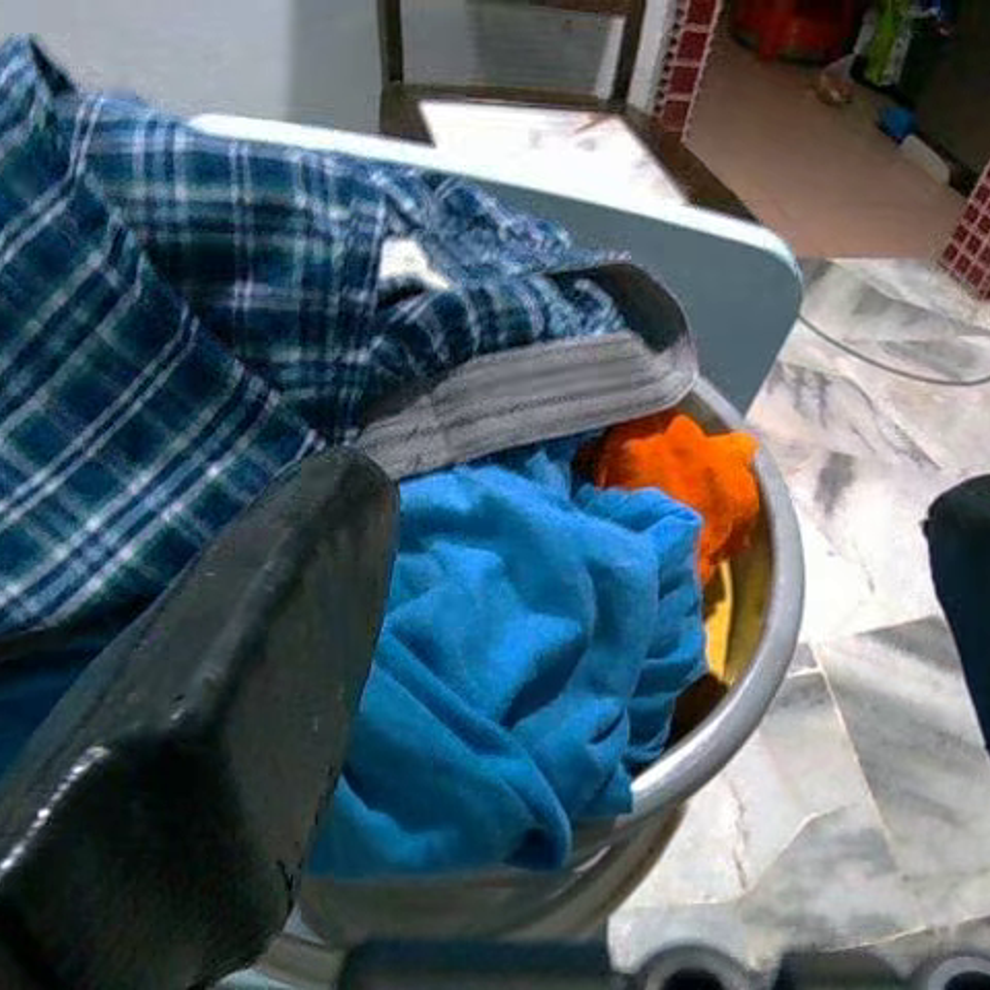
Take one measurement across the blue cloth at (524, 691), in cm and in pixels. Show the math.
True size ≈ 13.2 cm
Edges: (483, 865), (575, 484)
Size in pixels = sqrt((575 - 483)^2 + (865 - 484)^2) = 392 px
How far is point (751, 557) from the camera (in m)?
0.388
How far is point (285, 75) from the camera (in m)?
1.137
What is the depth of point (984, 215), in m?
1.806
